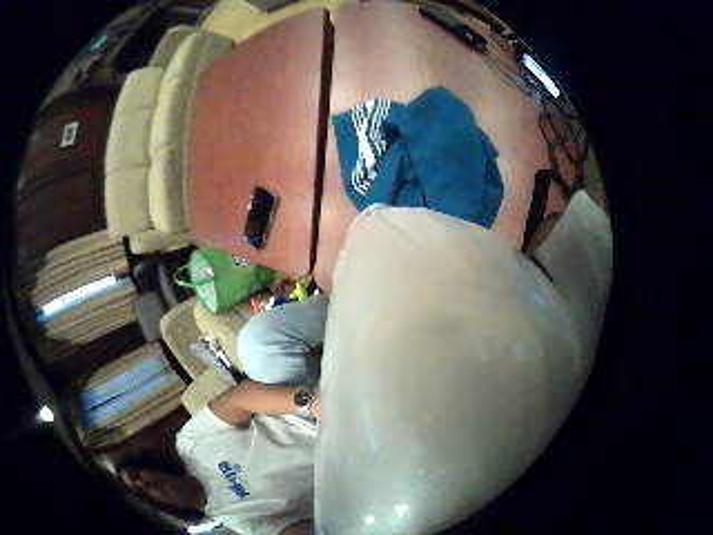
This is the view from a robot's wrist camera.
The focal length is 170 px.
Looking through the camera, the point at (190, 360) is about 84 centimeters away.
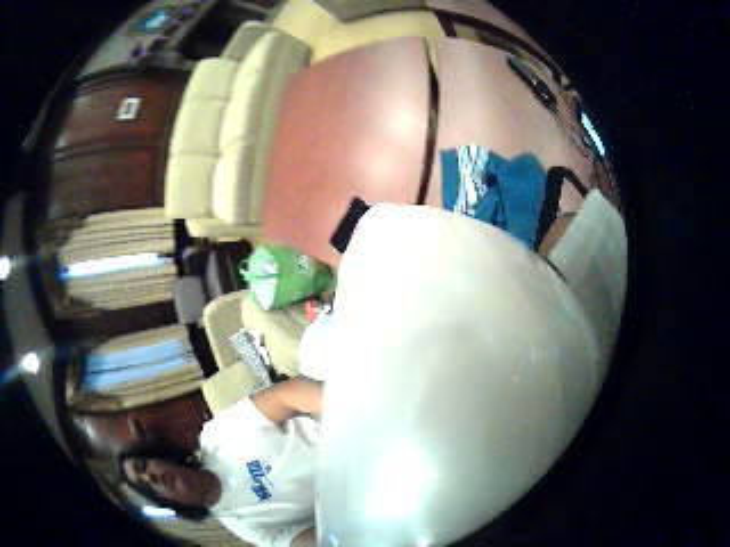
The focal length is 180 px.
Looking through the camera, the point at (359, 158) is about 41 centimeters away.
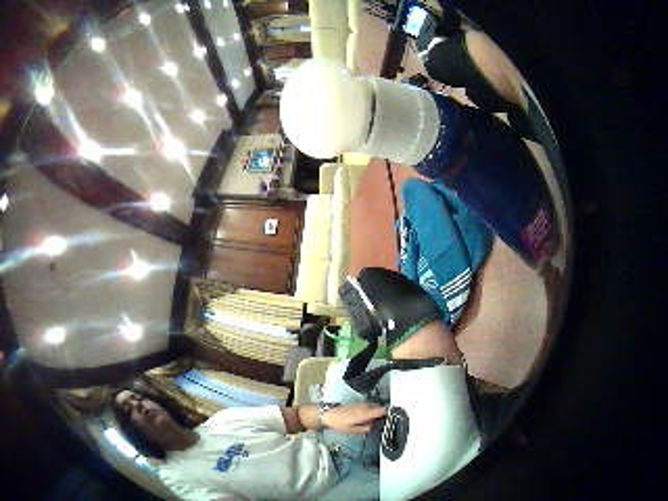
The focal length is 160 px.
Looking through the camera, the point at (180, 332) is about 332 centimeters away.
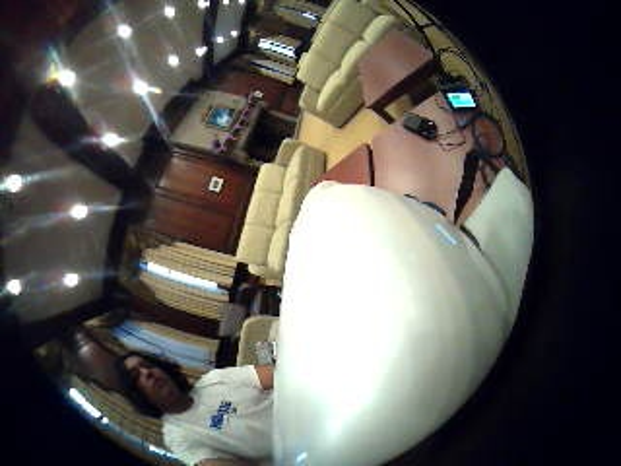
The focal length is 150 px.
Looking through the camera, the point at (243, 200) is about 362 centimeters away.
